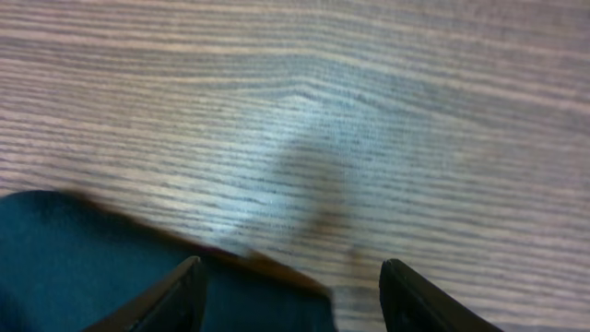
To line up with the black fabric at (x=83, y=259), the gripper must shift left.
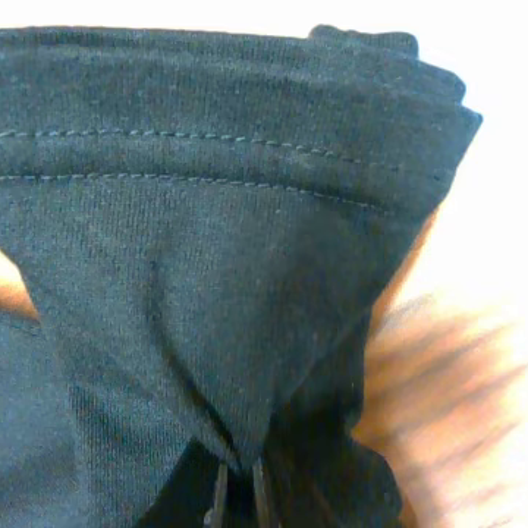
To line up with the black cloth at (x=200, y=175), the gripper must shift left.
